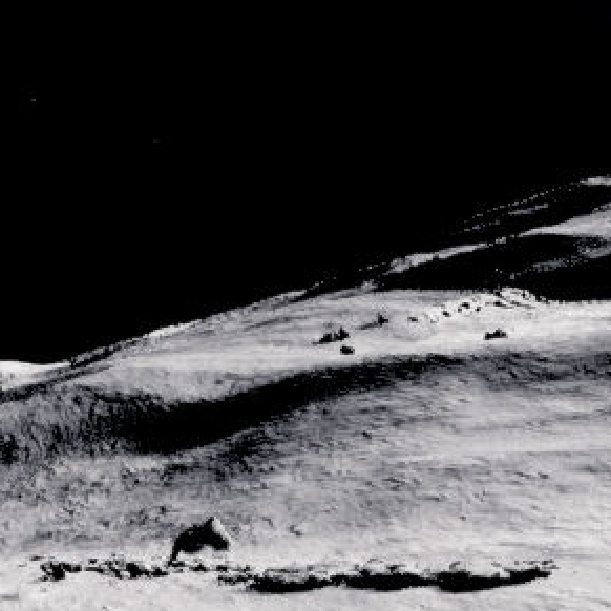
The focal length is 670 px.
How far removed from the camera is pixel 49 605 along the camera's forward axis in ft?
67.3

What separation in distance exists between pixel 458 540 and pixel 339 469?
21066 millimetres

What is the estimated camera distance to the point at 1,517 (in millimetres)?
73582

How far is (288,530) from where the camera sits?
140ft

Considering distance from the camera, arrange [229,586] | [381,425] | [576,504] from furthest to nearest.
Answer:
[381,425] → [576,504] → [229,586]

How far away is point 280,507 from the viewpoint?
48.3 m

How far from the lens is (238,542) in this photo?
42.1 meters

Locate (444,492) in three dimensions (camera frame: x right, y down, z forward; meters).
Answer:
(7.48, 10.47, 42.87)

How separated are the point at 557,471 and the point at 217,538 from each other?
20000 millimetres

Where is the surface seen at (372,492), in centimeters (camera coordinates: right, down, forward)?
(368, 1146, 4598)

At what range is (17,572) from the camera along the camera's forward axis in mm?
27603

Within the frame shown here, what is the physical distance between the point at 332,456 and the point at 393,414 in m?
12.0

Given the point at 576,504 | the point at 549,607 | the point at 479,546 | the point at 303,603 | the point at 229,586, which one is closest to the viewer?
the point at 549,607

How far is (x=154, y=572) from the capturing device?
2515 cm

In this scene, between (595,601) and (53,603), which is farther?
(53,603)

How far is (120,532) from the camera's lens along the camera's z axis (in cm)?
5691

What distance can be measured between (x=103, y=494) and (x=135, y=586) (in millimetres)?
54818

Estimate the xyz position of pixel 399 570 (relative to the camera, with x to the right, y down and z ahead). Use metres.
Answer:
(2.47, 7.56, 21.83)

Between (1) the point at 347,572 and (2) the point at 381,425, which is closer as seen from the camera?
(1) the point at 347,572

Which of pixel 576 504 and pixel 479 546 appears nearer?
pixel 479 546

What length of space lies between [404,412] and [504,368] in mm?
16123

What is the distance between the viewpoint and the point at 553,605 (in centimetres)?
1869

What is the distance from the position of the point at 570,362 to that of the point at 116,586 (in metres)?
63.8
